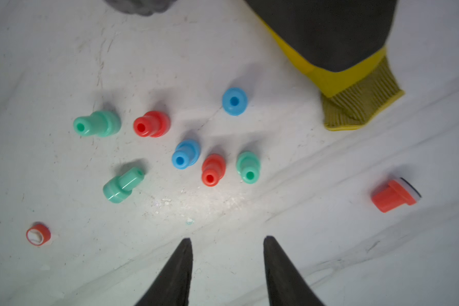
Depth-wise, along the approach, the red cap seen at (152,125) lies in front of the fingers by 0.09 m.
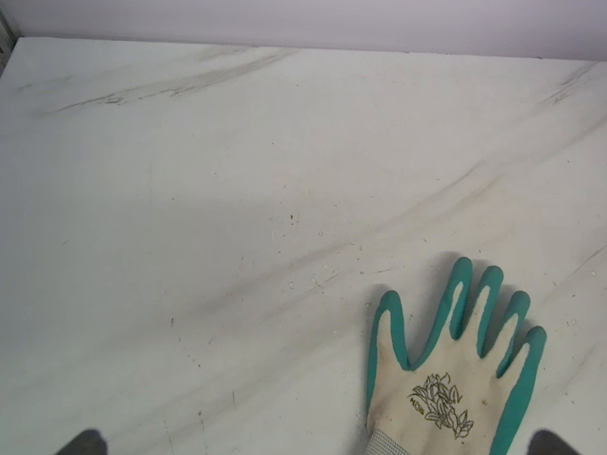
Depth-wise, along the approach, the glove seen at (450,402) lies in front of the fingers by 0.15 m.
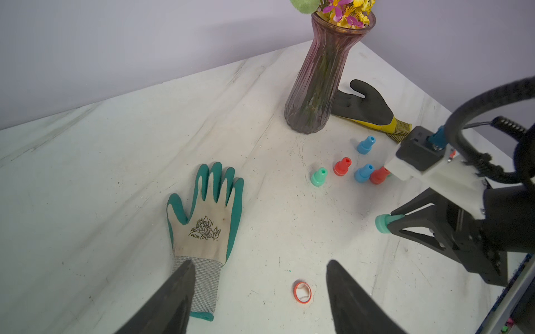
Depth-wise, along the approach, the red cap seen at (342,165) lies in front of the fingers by 0.27 m.
